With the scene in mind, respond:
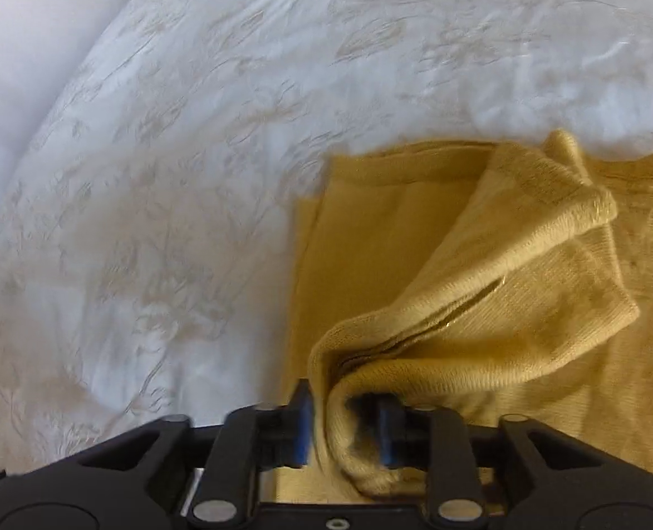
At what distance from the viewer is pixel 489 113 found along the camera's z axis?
196mm

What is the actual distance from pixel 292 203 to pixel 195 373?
0.362 feet

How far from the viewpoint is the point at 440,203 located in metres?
0.185

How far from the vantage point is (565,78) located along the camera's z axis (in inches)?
7.15

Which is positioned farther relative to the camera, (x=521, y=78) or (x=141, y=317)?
(x=141, y=317)

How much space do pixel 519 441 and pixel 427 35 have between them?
25.4 centimetres

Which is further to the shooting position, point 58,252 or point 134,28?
point 134,28

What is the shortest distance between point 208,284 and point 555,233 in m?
0.191

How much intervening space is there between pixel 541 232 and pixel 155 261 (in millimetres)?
240

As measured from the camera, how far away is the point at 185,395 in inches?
8.59

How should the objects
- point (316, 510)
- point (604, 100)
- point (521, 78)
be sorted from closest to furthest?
point (316, 510)
point (604, 100)
point (521, 78)

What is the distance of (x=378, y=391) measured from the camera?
11.2cm

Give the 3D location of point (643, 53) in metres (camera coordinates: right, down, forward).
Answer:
(0.180, -0.128, 0.163)

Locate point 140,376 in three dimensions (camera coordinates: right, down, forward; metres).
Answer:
(-0.120, 0.070, 0.239)

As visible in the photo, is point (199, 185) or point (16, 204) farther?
point (16, 204)

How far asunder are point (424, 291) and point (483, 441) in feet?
0.149

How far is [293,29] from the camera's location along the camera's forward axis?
0.314 meters

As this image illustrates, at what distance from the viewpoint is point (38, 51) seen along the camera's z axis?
92.5 cm

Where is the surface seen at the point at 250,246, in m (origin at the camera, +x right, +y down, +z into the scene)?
(-0.044, -0.011, 0.234)

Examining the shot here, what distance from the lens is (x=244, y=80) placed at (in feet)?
1.015

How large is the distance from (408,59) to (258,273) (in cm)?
16.2

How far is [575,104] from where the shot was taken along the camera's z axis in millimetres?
174

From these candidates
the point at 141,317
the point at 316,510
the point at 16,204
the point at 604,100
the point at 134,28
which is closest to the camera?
the point at 316,510
